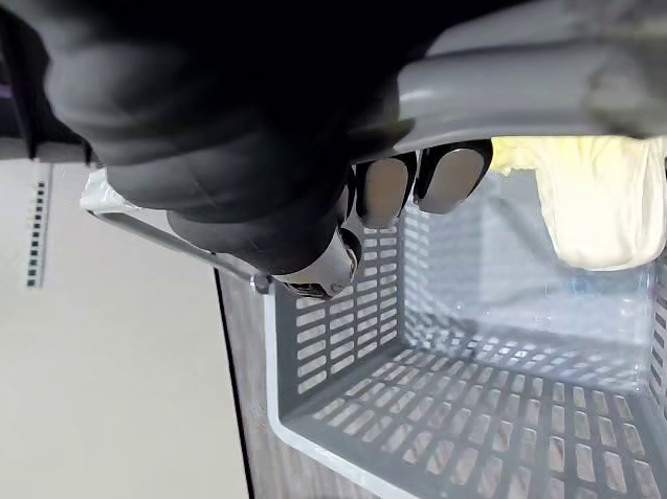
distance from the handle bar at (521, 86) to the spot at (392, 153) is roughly 27 mm
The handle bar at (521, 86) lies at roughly 55 mm from the camera.
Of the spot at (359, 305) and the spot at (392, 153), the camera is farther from the spot at (359, 305).
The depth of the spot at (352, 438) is 251 mm.
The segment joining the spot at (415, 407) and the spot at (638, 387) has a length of 177 mm.
